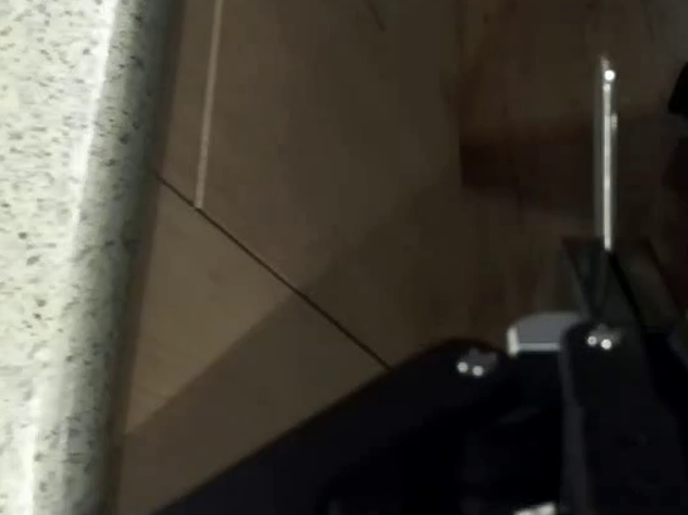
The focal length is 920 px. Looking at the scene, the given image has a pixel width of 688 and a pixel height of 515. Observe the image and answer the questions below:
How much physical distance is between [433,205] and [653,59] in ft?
1.605

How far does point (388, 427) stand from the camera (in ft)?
0.354

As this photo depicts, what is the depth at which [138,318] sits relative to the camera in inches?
17.94

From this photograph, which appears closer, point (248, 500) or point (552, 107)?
point (248, 500)

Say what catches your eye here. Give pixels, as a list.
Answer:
- spoon [608, 152]

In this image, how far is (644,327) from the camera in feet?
0.438

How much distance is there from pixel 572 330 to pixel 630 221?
3.775ft

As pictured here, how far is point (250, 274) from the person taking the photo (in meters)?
0.581

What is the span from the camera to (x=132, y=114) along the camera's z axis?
437 mm

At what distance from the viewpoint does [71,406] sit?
0.378m

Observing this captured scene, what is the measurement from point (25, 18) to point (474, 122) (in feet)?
3.154

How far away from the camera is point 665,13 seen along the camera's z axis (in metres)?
1.324

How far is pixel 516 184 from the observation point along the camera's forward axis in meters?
1.305

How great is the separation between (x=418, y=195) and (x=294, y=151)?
13.44 inches

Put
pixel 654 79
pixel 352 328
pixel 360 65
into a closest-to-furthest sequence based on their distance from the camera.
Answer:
pixel 352 328 → pixel 360 65 → pixel 654 79

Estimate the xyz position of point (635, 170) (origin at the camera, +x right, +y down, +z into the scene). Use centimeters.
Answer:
(40.7, -12.2, 124.7)

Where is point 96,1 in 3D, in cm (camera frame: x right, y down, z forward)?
(-12.0, -12.6, 46.3)

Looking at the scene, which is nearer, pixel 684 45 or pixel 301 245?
pixel 301 245
